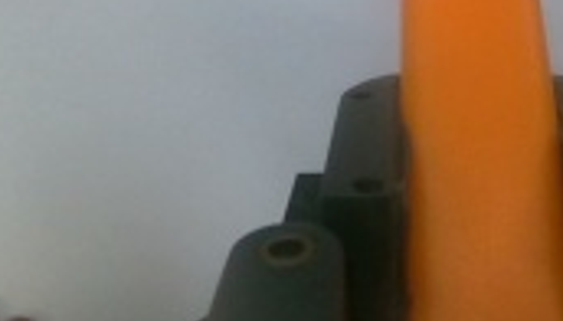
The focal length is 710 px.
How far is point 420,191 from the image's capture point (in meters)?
0.087

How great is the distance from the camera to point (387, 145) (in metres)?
0.087

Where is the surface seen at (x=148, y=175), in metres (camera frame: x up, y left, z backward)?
(-0.003, 0.034, -0.200)

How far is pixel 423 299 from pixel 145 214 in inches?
4.90

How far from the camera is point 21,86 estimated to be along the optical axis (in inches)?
8.71

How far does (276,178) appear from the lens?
0.194 m

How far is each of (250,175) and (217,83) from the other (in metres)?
0.032

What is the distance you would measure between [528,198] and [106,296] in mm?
128

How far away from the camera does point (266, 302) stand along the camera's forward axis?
0.065 m

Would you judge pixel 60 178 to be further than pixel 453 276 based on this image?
Yes

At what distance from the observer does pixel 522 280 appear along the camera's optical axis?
77 mm

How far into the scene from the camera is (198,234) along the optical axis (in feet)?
0.623

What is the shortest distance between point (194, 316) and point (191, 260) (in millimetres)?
14

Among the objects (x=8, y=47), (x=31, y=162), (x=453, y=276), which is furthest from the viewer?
(x=8, y=47)

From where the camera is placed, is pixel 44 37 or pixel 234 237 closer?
pixel 234 237

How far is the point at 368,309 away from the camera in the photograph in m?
0.079

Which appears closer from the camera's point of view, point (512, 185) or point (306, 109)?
point (512, 185)

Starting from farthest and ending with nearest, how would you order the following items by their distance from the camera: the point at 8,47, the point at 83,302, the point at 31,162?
the point at 8,47 → the point at 31,162 → the point at 83,302

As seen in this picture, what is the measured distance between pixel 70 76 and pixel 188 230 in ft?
0.211

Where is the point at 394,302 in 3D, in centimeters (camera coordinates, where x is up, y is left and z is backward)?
(-1.6, -1.3, -7.8)

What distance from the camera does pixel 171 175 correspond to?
200mm

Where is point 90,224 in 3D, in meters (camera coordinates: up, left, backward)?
(-0.016, 0.048, -0.196)

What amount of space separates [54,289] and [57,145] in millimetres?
42
